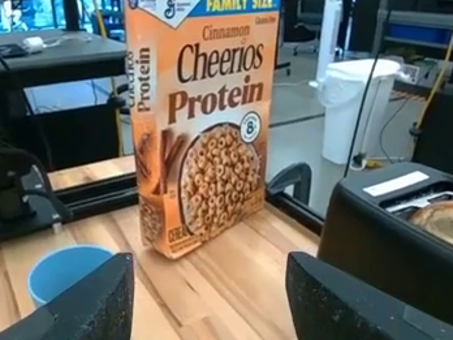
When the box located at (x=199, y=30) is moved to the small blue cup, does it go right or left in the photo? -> left
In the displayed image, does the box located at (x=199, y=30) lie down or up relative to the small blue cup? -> up
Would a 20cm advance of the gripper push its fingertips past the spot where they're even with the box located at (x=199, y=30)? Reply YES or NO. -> NO
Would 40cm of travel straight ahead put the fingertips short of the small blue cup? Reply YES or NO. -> NO
